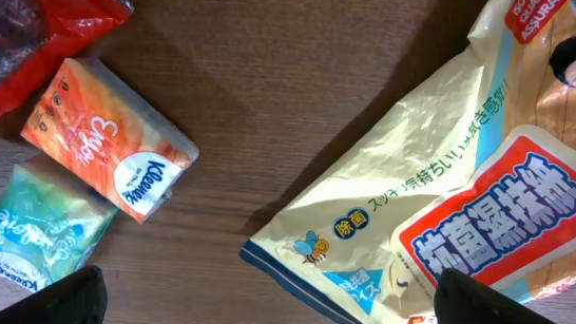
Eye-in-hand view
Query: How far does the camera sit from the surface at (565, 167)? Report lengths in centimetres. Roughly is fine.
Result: 14 cm
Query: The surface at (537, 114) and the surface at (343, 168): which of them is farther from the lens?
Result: the surface at (343, 168)
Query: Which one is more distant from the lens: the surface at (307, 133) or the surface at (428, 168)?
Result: the surface at (307, 133)
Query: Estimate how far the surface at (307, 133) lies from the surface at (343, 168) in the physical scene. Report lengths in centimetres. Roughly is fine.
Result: 3 cm
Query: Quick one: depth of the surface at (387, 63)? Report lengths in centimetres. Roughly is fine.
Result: 18 cm
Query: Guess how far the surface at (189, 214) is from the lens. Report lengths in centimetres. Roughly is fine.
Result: 21 cm
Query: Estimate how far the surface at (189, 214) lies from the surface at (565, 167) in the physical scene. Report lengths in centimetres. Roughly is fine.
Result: 19 cm
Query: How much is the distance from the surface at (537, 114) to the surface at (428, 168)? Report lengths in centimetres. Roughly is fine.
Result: 5 cm
